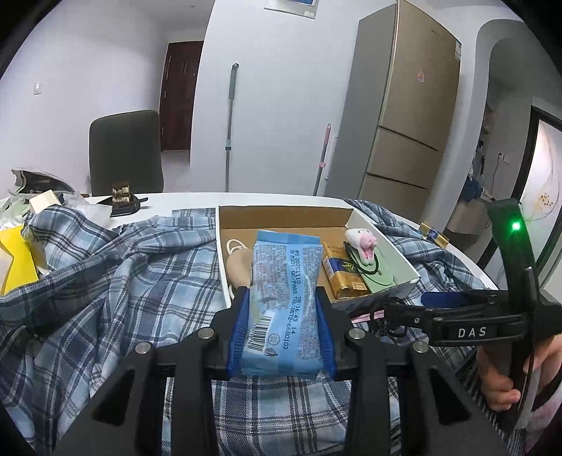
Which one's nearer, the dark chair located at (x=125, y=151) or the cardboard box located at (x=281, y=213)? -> the cardboard box
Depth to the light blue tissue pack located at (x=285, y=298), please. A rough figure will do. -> 10 centimetres
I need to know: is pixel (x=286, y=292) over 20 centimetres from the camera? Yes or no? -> no
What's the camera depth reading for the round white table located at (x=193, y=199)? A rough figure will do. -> 41 centimetres
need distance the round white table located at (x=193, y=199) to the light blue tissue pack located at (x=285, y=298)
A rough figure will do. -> 37 centimetres
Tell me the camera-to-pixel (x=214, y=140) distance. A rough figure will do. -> 122 centimetres
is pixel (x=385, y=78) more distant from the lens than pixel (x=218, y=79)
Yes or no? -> no
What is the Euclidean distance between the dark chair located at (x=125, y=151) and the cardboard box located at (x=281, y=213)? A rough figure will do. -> 87 centimetres
